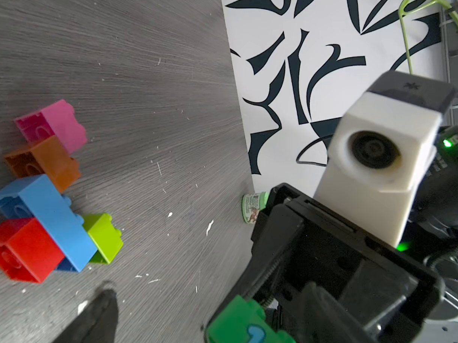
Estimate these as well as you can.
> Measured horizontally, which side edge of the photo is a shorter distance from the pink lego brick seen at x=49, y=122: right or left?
left
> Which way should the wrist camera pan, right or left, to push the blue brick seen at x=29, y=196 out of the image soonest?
right
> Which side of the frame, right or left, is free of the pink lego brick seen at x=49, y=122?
right
